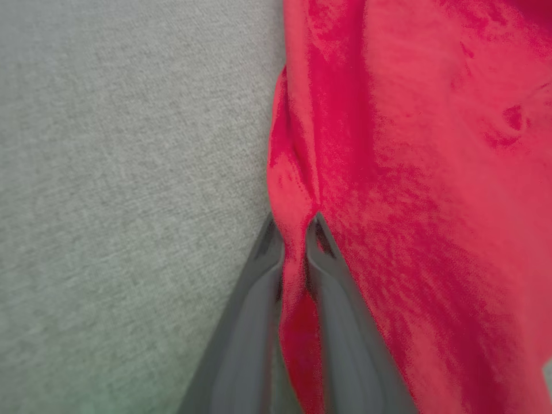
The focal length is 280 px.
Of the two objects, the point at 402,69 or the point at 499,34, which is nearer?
the point at 402,69

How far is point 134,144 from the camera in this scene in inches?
4.23

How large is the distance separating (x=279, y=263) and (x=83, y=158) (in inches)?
3.17

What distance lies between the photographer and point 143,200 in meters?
0.098

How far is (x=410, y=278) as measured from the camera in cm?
8.7

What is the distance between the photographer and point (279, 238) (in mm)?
85

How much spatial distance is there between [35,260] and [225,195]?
0.059 metres

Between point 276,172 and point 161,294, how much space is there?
0.173 feet

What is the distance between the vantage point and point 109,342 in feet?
0.264

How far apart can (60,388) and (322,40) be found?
0.165 m

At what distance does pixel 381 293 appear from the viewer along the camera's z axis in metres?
0.086

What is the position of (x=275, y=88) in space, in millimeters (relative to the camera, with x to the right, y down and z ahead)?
(0, -53, 125)

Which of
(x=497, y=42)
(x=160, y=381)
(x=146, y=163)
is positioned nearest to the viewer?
(x=160, y=381)

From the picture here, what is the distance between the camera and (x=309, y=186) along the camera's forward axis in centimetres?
9.8

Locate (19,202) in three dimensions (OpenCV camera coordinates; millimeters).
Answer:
(-83, -1, 95)

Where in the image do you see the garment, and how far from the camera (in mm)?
(424, 172), 95 mm

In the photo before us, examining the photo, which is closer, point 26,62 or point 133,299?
point 133,299

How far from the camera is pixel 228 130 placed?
0.114m
